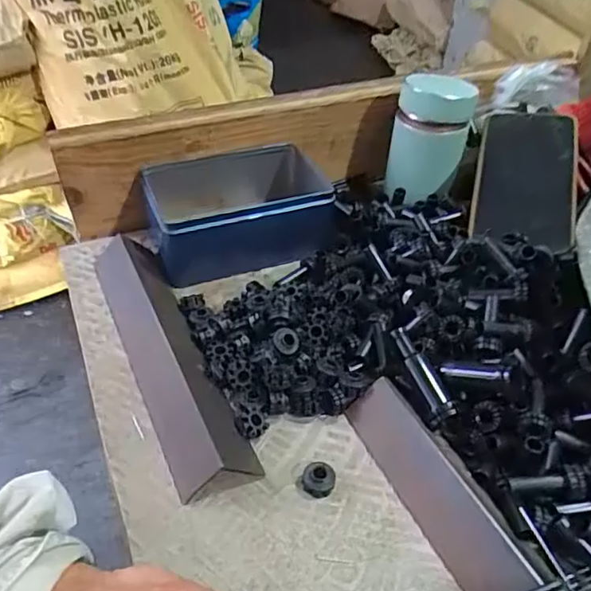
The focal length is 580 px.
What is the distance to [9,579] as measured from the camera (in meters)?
0.260

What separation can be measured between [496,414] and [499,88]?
1.188 ft

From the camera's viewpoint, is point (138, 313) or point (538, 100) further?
point (538, 100)

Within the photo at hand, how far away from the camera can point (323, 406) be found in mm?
378

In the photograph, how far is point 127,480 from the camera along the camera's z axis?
0.333 metres

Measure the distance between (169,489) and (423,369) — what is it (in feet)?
0.556

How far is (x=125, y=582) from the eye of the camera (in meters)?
0.276

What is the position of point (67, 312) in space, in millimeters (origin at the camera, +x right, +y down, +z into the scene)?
(-682, 51, 1706)

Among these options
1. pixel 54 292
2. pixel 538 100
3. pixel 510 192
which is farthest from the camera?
pixel 54 292

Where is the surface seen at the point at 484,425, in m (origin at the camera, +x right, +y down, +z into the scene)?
(0.113, 0.078, 0.351)

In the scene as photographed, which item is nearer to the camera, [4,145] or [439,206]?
[439,206]

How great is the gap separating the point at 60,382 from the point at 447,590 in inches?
52.90

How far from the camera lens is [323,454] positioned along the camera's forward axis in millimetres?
354

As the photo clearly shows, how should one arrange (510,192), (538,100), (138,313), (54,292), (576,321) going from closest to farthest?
1. (576,321)
2. (138,313)
3. (510,192)
4. (538,100)
5. (54,292)

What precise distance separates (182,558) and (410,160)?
0.392 metres

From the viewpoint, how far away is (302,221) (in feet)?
1.596

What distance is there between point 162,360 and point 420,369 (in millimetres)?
166

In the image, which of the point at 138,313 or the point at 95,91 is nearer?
the point at 138,313

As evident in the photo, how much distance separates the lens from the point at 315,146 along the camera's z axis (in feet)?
1.841

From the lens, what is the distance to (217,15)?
67.54 inches

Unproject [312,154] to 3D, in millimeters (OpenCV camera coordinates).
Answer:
(16, -137, 570)

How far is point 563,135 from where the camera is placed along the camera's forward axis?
1.679 feet

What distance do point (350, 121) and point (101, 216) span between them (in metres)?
0.248
